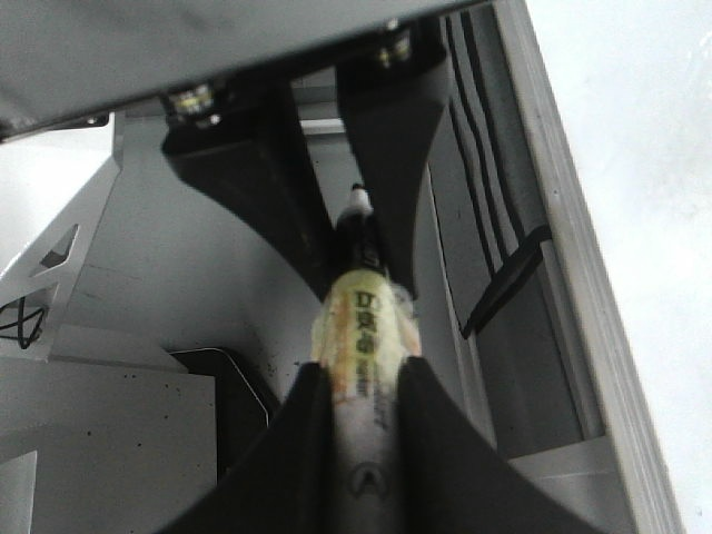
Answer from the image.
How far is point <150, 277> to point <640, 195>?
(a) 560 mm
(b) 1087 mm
b
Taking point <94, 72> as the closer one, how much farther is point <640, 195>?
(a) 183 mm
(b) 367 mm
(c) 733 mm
a
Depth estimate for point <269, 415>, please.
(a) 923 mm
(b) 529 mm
a
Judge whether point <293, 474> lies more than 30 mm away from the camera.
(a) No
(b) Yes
b
